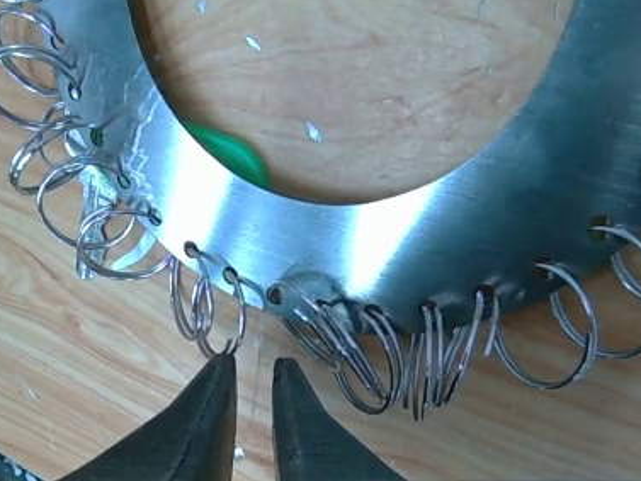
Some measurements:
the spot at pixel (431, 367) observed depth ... 13 centimeters
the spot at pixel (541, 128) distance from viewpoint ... 11 centimeters
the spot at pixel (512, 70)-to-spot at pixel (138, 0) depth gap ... 3 centimeters
